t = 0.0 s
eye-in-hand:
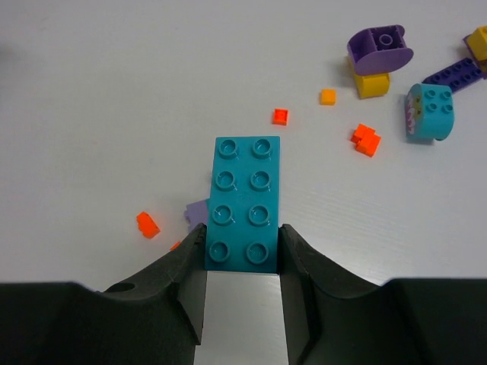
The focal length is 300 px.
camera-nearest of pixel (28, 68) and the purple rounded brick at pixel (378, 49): the purple rounded brick at pixel (378, 49)
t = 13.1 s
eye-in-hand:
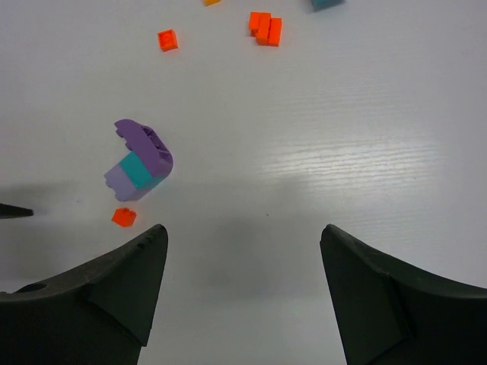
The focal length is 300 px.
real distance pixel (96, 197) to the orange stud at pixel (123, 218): 45 mm
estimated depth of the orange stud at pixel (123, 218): 295 mm
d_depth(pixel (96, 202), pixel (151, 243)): 193 mm
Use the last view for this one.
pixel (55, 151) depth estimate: 321 mm
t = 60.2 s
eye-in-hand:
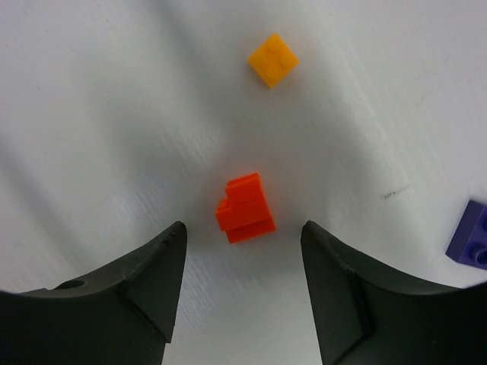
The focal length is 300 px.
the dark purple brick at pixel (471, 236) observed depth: 143 mm
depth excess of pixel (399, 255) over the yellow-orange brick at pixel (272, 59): 28 mm
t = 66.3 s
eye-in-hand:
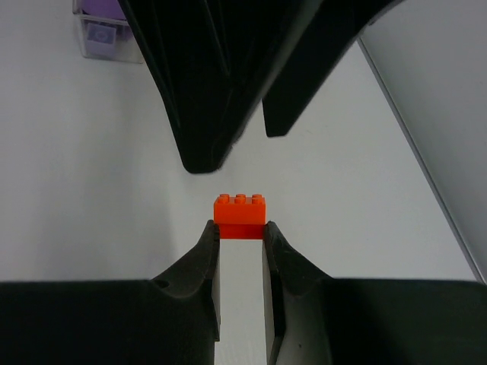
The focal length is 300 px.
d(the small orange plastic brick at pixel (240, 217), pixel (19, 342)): 111 mm
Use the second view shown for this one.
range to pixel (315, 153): 283 mm
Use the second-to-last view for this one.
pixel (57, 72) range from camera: 134 mm
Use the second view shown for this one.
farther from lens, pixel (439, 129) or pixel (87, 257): pixel (87, 257)
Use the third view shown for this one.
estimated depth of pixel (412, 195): 145 mm
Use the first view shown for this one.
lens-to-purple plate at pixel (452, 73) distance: 351 mm
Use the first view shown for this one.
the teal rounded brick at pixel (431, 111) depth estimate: 304 mm
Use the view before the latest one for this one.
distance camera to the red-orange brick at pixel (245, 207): 134 mm
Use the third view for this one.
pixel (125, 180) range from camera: 146 mm
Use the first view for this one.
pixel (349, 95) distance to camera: 355 mm
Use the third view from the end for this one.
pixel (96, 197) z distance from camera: 314 mm
